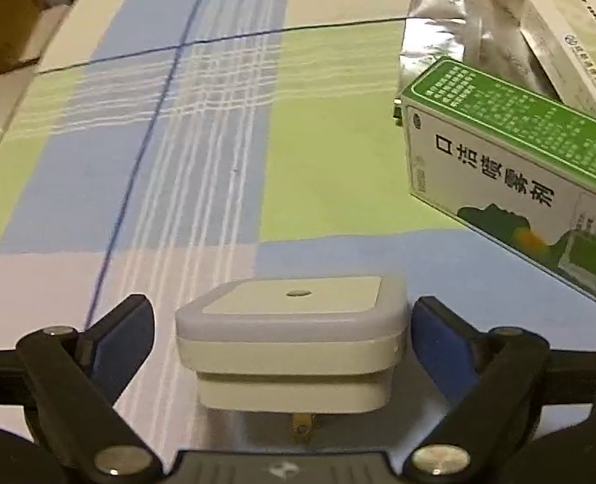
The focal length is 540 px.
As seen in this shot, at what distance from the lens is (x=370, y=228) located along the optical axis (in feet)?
0.735

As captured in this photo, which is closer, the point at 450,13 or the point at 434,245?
the point at 434,245

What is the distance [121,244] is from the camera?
9.71 inches

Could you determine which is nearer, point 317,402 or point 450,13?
point 317,402

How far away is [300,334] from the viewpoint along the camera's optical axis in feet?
0.392

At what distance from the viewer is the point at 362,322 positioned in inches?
4.67

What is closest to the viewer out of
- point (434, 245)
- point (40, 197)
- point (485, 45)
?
point (434, 245)

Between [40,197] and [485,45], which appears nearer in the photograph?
[485,45]

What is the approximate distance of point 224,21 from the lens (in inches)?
13.83

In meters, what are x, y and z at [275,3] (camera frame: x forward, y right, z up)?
(0.352, -0.015, 0.165)

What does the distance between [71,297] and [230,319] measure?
0.464 ft

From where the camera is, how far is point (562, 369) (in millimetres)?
90

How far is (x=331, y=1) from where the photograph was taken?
0.342 m

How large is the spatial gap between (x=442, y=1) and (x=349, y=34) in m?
0.080

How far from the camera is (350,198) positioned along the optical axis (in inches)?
9.33

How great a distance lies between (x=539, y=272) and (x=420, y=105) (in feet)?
0.259

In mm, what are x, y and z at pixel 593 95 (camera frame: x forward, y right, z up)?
(196, 124, 57)

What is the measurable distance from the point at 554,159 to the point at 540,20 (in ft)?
0.348

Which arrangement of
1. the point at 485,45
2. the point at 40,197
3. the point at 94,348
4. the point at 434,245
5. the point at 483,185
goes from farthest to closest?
the point at 40,197
the point at 485,45
the point at 434,245
the point at 483,185
the point at 94,348

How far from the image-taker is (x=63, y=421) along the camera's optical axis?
0.070 m

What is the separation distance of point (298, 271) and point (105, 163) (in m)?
0.137

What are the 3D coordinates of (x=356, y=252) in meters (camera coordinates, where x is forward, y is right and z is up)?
(0.219, 0.024, -0.004)

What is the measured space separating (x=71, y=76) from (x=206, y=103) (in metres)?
0.128
